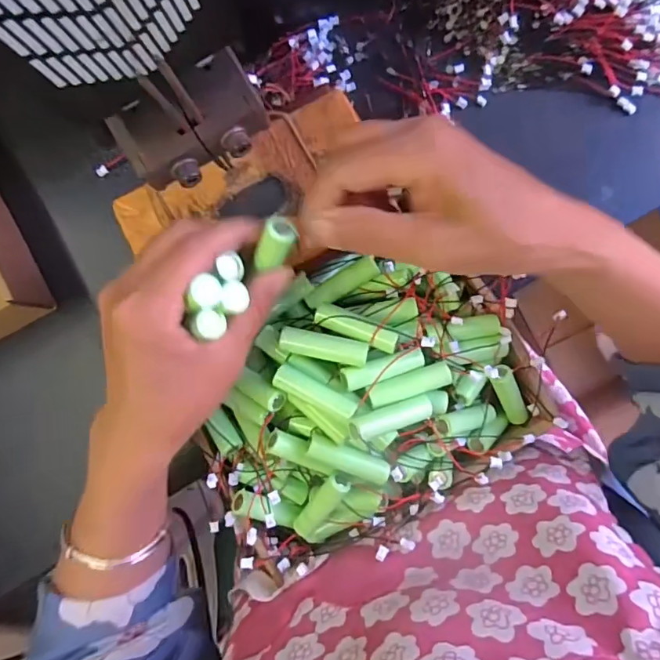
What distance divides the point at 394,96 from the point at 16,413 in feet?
1.29

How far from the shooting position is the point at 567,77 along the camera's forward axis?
0.37 m

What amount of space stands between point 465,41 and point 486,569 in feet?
1.21

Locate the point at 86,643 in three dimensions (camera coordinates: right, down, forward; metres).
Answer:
(-0.142, 0.184, 0.302)

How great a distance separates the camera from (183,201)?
0.29m

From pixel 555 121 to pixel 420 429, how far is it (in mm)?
269

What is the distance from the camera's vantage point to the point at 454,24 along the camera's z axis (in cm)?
36.7

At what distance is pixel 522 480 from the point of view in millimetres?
281

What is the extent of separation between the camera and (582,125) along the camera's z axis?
0.38 m

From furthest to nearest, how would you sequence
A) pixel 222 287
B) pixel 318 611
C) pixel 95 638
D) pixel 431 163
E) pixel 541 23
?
1. pixel 541 23
2. pixel 95 638
3. pixel 318 611
4. pixel 222 287
5. pixel 431 163

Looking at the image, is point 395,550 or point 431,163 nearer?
point 431,163

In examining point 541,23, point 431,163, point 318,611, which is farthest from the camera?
point 541,23

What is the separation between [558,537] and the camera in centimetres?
23.5

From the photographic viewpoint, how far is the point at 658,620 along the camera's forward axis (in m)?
0.19

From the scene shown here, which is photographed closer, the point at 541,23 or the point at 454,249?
the point at 454,249

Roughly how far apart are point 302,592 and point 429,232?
20.9 centimetres

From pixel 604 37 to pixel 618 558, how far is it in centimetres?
35.2

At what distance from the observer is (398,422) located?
27.0 cm

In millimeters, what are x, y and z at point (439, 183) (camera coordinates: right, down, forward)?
(45, -60, 203)

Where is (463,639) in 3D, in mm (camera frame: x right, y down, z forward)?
(55, 127, 203)

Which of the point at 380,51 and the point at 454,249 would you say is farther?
the point at 380,51

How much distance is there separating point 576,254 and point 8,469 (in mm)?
443

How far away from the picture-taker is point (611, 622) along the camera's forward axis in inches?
7.54
